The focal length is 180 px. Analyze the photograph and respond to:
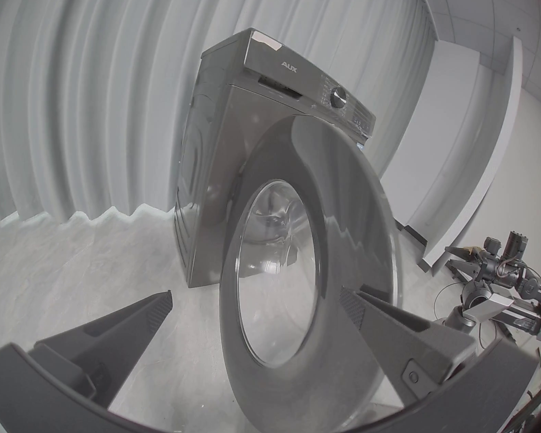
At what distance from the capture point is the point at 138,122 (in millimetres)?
584

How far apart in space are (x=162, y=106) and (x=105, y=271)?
0.736 meters

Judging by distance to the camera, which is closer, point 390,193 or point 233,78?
point 233,78

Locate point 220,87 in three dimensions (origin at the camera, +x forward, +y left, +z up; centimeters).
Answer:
(31.4, 10.2, 27.8)

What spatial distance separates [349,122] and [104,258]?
42.48 inches

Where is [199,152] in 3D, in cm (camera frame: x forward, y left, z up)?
(42.8, 18.6, 16.9)

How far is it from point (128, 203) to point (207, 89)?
72.3cm

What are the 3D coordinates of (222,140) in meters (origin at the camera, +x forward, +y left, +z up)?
(0.347, 0.100, 0.163)

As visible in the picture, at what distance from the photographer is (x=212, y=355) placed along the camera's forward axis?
491 millimetres

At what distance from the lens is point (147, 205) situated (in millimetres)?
864

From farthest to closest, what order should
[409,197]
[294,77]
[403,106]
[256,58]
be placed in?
[409,197] > [403,106] > [294,77] > [256,58]

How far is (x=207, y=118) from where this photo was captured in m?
0.378

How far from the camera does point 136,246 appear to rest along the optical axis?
2.246 feet

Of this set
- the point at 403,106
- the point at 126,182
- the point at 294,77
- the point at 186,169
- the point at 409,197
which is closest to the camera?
the point at 294,77

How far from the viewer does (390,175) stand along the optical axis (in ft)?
7.718

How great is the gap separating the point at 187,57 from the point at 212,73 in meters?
0.337

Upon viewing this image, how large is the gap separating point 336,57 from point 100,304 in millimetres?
1778

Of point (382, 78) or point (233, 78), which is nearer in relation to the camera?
point (233, 78)

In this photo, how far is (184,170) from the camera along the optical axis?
588 millimetres

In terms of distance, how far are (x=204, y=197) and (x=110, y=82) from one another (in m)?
0.661

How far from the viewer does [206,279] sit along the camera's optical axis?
25.44 inches

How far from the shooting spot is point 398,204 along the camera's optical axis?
235.0cm
